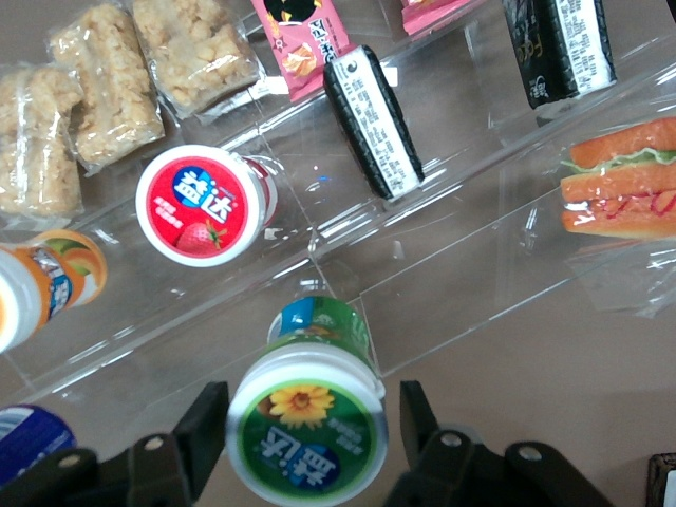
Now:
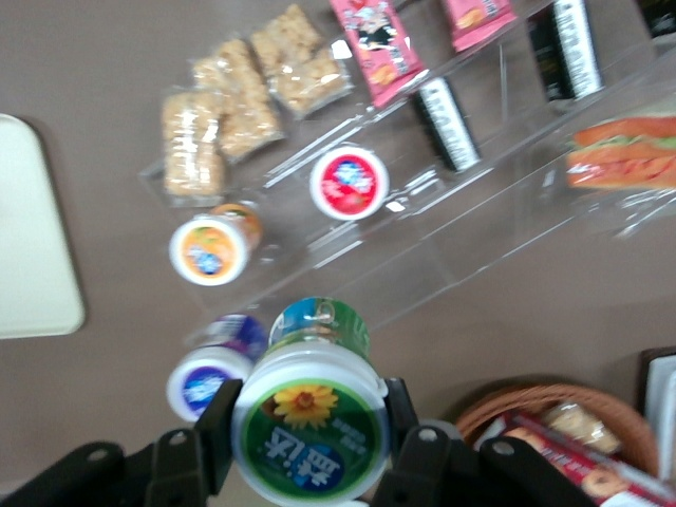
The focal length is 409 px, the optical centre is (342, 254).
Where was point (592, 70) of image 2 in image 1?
[598, 53]
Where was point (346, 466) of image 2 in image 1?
moved
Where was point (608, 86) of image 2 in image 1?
[623, 80]
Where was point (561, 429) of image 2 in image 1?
out of view
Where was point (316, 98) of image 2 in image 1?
[209, 90]
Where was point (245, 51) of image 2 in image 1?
[121, 22]
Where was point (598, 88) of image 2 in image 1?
[606, 82]
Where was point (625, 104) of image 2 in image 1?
[652, 107]
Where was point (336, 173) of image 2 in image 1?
[175, 187]
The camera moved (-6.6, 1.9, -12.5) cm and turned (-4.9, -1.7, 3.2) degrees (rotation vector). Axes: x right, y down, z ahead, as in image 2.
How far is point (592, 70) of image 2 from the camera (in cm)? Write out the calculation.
Match in image 1: (598, 53)
Lens distortion: small
Without the rotation = (598, 53) rotated by (4.9, 1.7, -3.2) degrees = (615, -13)
Shift in y = -13 − 70 = -83 px
Pixels from centre = -13 − 254 = -267 px
Depth = (focal length × move down − pixels from centre × move ahead) / shift = (409 × 1.9 − (-267) × (-12.5)) / (-83) = (777.1 − 3337.5) / (-83) = -2560.4 / (-83) = 30.8 cm
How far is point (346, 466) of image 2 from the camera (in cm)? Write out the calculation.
Match in image 1: it moved, so can't triangulate
Depth ≈ 13.5 cm
